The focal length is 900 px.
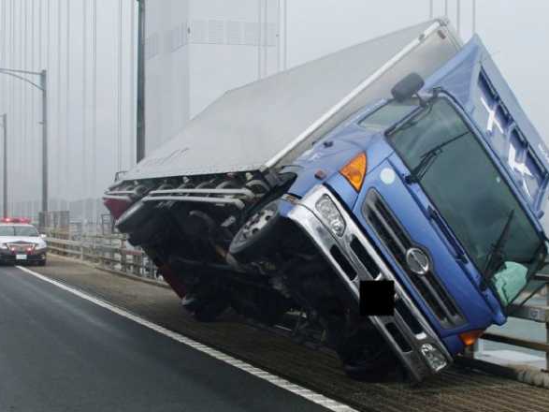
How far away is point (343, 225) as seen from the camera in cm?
704

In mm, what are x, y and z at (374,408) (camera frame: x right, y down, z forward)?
(817, 1654, 7285)

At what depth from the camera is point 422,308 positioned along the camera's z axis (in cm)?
717

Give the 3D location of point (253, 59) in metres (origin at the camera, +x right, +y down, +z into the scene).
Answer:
(-0.64, -4.59, 28.23)

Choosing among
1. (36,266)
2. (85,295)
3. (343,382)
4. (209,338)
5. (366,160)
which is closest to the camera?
(366,160)

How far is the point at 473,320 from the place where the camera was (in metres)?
7.33

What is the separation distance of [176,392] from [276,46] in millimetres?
20110

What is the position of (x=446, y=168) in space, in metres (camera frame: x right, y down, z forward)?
(1.44, -0.32, 7.45)

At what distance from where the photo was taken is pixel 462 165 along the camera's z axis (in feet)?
24.6

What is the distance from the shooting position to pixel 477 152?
752 cm

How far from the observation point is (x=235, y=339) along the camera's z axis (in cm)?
1163

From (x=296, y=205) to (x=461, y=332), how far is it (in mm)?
1737

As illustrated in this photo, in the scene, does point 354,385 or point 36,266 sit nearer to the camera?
point 354,385

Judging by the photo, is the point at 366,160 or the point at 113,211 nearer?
the point at 366,160

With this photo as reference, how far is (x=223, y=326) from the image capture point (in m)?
13.0

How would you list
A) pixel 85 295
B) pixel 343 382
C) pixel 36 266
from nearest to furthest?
pixel 343 382, pixel 85 295, pixel 36 266

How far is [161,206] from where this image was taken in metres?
11.0

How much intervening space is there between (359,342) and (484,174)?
80.3 inches

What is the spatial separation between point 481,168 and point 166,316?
7.76 metres

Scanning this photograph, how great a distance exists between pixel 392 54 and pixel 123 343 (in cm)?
514

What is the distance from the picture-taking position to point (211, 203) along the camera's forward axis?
939 centimetres

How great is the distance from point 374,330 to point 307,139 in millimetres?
1892

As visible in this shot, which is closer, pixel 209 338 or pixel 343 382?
pixel 343 382
